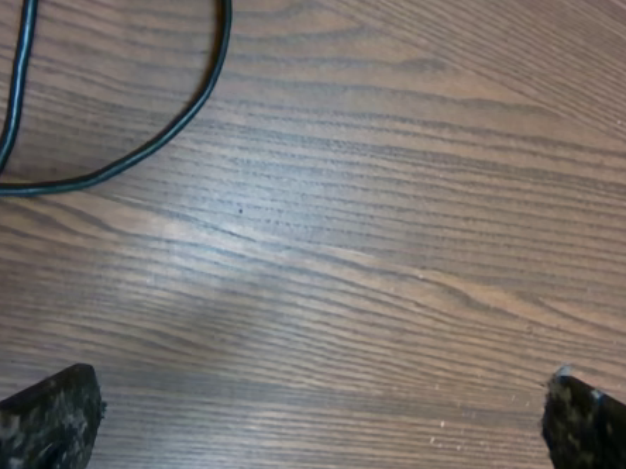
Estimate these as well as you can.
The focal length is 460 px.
Depth ordering question: the surface at (179, 249) in front of the surface at (442, 275) relative to the camera? Answer yes or no.
Yes
Depth ordering question: the surface at (6, 285) in front of the surface at (461, 375) relative to the camera? Answer yes or no.
Yes
Depth ordering question: the surface at (281, 176) in front of the surface at (581, 251) relative to the camera? Answer yes or no.
Yes
What distance is there between the surface at (442, 275) and the surface at (461, 375)? Tell me briefly.
Taking depth into account, the surface at (442, 275) and the surface at (461, 375) are 61 mm apart.
I want to know how far the surface at (463, 406) is from the camera. Tell me briefly.
In camera coordinates, the surface at (463, 406) has a depth of 267 mm.
